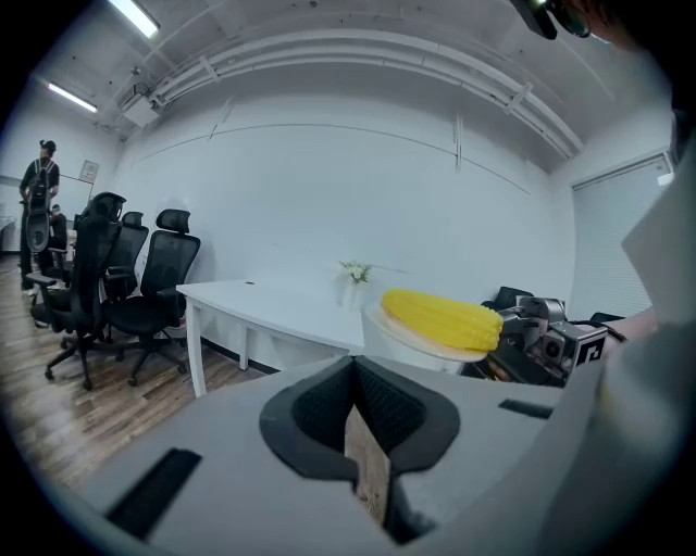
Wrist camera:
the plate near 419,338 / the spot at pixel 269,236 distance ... 129.8 centimetres.
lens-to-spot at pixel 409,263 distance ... 115.4 centimetres.
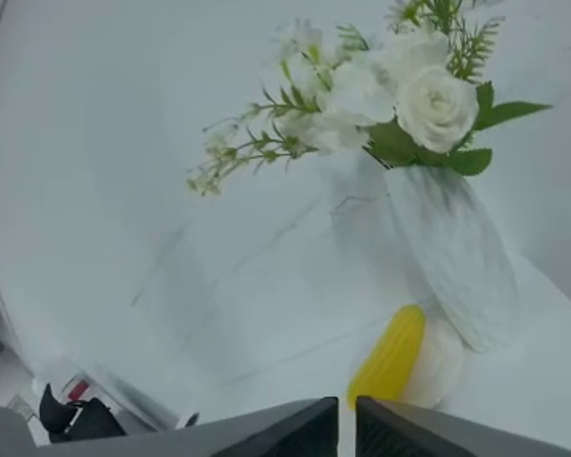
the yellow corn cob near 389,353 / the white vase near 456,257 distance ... 14.8 centimetres.
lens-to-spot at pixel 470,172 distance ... 12.6 centimetres.
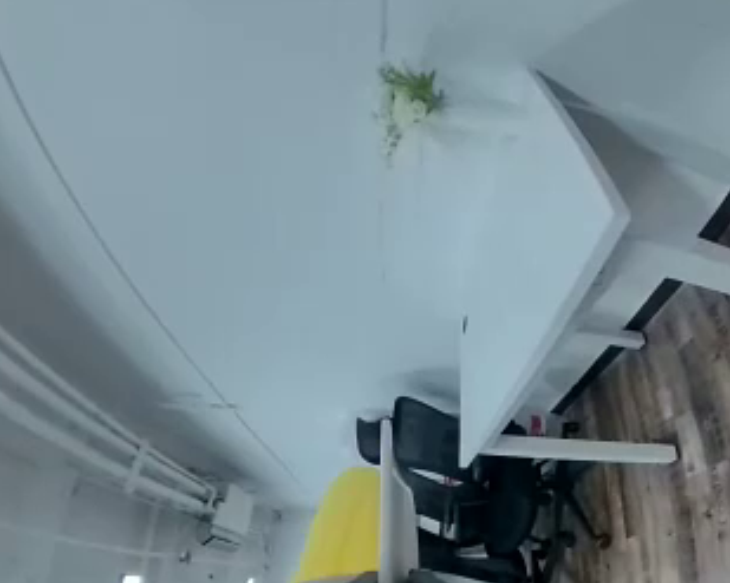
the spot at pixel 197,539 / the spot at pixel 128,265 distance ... 358.9 centimetres.
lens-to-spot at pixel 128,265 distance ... 145.4 centimetres.
